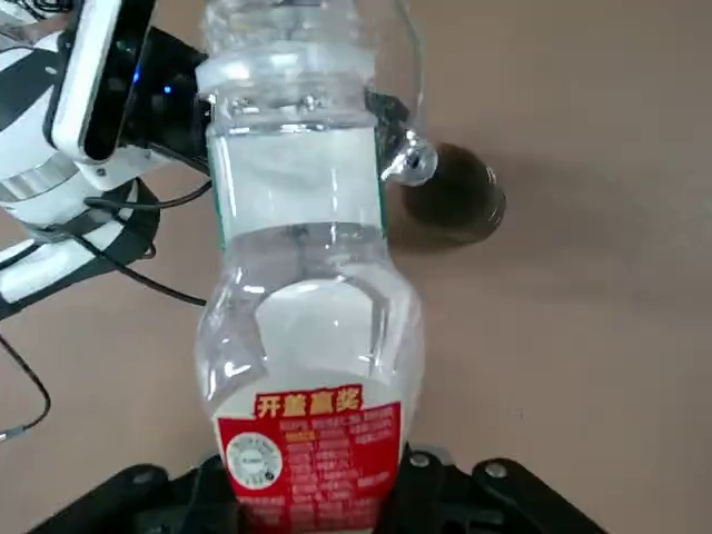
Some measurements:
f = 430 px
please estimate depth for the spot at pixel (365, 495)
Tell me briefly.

Close to 9.4 centimetres.

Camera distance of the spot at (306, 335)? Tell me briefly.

The depth is 9.2 centimetres.

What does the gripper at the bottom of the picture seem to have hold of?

A clear plastic bottle

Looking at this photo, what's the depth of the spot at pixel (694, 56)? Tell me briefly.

The camera is 43.7 centimetres from the spot at pixel (694, 56).

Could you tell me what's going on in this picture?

A clear plastic bottle with a red and white label is up close in front of the camera at a black gripper, with a white and black robot arm on the left and a dark rounded object on a plain brownish surface behind.

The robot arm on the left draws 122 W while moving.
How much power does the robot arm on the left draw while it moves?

122 W

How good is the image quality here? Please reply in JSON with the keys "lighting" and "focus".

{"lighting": "even indoor light with some bright reflections", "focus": "slightly soft"}

